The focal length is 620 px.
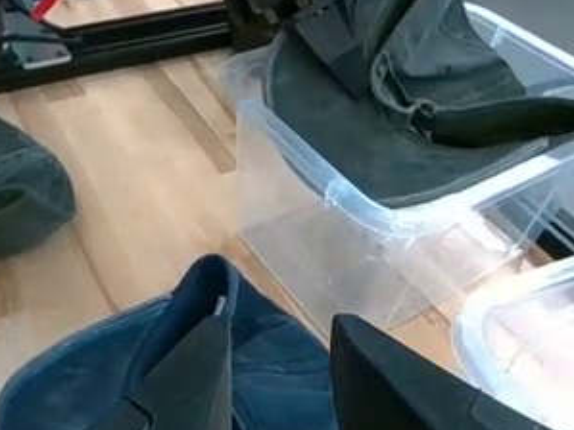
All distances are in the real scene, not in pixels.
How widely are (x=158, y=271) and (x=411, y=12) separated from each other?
25.7cm

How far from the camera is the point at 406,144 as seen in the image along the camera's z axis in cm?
43.0

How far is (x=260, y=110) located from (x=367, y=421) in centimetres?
31.9

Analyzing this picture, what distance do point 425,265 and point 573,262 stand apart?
4.66 inches

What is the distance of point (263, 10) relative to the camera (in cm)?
42.3

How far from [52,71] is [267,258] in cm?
33.0

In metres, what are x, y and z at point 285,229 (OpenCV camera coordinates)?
(-0.003, 0.010, 0.442)

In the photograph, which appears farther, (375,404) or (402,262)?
(402,262)

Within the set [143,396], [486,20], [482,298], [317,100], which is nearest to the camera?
[143,396]

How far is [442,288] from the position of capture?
0.479 meters

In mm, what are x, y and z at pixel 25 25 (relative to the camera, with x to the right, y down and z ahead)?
(-273, -197, 637)

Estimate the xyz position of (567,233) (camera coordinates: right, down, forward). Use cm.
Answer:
(23.5, 1.6, 54.7)

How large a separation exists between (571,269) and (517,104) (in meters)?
0.137

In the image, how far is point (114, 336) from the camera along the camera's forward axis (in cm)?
35.7

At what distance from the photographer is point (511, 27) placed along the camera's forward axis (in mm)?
512

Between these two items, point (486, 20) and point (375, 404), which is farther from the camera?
point (486, 20)

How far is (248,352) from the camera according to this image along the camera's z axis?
0.389m

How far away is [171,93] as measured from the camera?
25.83 inches

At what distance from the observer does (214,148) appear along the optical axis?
59.6 cm

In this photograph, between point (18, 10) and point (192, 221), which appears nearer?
point (192, 221)

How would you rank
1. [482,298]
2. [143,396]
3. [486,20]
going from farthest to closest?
[486,20]
[482,298]
[143,396]

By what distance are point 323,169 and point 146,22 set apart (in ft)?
1.528

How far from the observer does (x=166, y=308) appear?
1.205 feet
